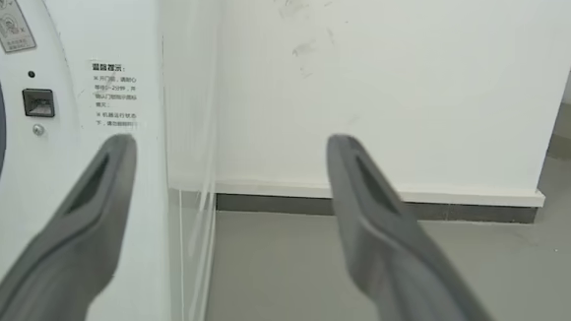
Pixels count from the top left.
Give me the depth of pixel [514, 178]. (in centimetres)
about 108.6 cm
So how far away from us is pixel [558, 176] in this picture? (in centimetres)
about 132.0 cm
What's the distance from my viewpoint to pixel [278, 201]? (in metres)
about 1.089 m
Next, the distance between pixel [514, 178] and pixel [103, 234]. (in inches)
about 44.1 in
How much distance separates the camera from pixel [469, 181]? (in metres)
about 1.085 m
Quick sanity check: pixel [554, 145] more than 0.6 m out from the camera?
yes
